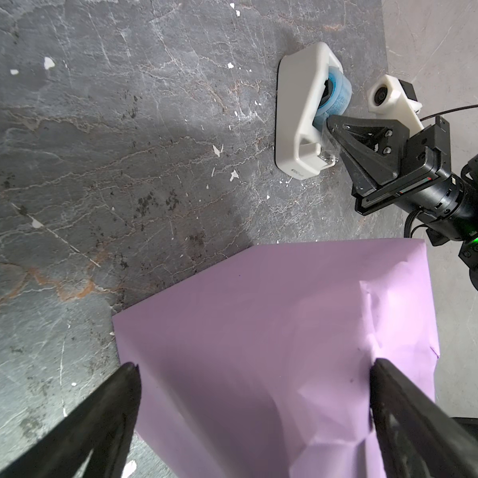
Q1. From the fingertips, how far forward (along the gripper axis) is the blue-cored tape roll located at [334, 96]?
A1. about 0.22m

